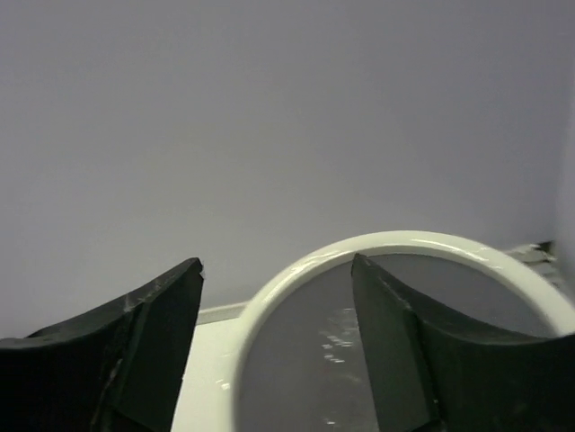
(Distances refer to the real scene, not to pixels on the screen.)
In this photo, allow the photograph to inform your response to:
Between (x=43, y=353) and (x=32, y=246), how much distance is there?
738 millimetres

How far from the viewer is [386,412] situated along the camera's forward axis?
99 millimetres

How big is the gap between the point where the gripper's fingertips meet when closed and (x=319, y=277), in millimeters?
192

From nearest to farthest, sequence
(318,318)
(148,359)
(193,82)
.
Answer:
(148,359)
(318,318)
(193,82)

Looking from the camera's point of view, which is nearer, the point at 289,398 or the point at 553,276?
the point at 289,398

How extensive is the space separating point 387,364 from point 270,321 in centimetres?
23.2

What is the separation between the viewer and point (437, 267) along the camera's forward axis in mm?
307

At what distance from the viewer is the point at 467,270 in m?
0.29

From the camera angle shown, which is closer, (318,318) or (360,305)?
(360,305)

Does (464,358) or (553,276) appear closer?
(464,358)

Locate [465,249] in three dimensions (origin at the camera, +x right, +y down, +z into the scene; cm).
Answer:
(15.0, 2.6, 30.1)

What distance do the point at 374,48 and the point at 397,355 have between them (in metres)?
0.41

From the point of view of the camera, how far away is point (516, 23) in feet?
1.29

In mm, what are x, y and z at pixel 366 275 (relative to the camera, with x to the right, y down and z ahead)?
(26, 20, 122)

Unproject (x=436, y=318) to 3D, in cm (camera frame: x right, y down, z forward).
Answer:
(3.4, 2.3, 8.3)

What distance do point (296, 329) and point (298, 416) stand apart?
82 millimetres

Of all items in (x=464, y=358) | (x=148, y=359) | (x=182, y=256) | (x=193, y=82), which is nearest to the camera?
(x=464, y=358)

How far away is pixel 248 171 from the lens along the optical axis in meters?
0.53

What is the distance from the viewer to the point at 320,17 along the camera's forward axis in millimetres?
397

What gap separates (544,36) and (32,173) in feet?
2.38

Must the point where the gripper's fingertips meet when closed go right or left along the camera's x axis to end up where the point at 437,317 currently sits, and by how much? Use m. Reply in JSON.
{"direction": "right", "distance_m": 0.040}

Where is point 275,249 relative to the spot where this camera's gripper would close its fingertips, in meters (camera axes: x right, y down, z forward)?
(-0.019, 0.035, 0.478)

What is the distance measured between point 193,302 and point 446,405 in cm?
9.9

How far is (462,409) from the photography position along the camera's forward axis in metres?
0.06

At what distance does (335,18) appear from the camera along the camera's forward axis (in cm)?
39.7

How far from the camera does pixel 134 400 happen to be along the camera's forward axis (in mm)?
85

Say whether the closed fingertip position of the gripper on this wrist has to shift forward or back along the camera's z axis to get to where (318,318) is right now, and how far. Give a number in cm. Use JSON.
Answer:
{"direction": "forward", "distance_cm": 19.0}
